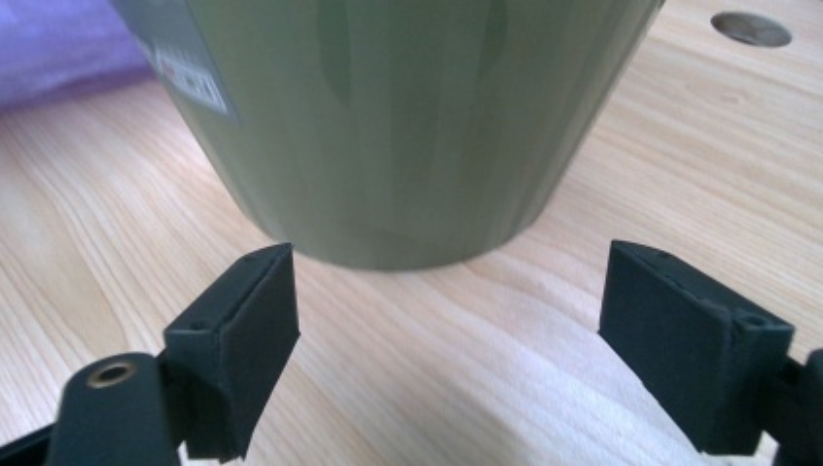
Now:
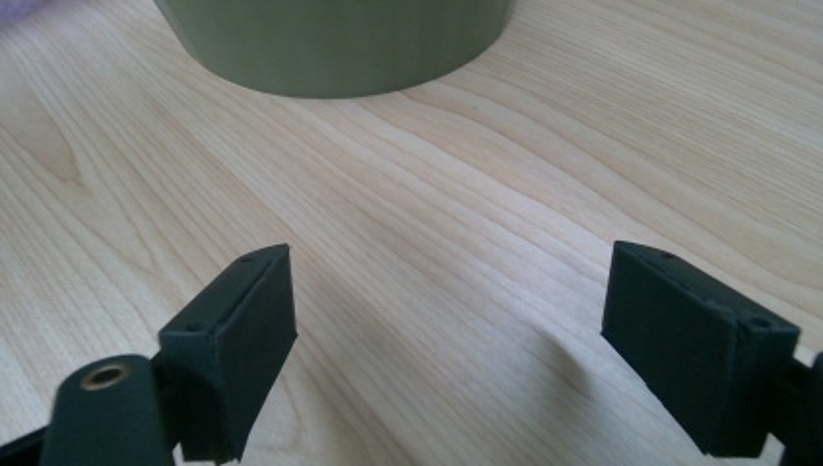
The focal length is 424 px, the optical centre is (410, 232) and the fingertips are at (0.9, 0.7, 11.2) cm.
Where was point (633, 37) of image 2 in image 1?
[683, 199]
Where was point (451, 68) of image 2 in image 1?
[511, 235]
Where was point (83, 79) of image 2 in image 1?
[134, 242]
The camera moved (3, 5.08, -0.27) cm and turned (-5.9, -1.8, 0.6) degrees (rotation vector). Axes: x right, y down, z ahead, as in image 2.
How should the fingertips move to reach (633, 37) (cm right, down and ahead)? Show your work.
In image 1: (683, 199)
Lens distortion: small
Without the rotation = (683, 199) rotated by (5.9, 1.8, -0.6) degrees = (706, 150)
Disparity in y = 150 - 37 = 113 px
Pixels from centre = 150 - 232 = -82 px
Depth = (focal length · move down - pixels from centre · move ahead) / disparity = (424 · 5.08 - (-82) · (-0.27)) / 113 = (2153.92 - 22.14) / 113 = 2131.78 / 113 = 18.9 cm
Right of the camera ≈ 10.1 cm
Down from the camera ≈ -8.8 cm
From the fingertips = (right, down, depth) - fingertips = (10.1, -8.8, 18.9) - (0.9, 0.7, 11.2) = (9.2, -9.5, 7.7) cm
Would closing now pinch that exact spot? no
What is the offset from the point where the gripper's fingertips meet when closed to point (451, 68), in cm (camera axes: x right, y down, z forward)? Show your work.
In image 1: (511, 235)
Lens distortion: small
Without the rotation = (511, 235) rotated by (5.9, 1.8, -0.6) degrees = (526, 190)
Disparity in y = 190 - 68 = 122 px
Pixels from centre = 190 - 232 = -42 px
Depth = (focal length · move down - pixels from centre · move ahead) / disparity = (424 · 5.08 - (-42) · (-0.27)) / 122 = (2153.92 - 11.34) / 122 = 2142.58 / 122 = 17.6 cm
Right of the camera = (x - centre x) · depth / focal length = (451 - 410) · 17.6 / 424 = 1.7 cm
Down from the camera = (y - centre y) · depth / focal length = (68 - 232) · 17.6 / 424 = -6.8 cm
From the fingertips = (right, down, depth) - fingertips = (1.7, -6.8, 17.6) - (0.9, 0.7, 11.2) = (0.8, -7.5, 6.4) cm
Would closing now pinch that exact spot? no
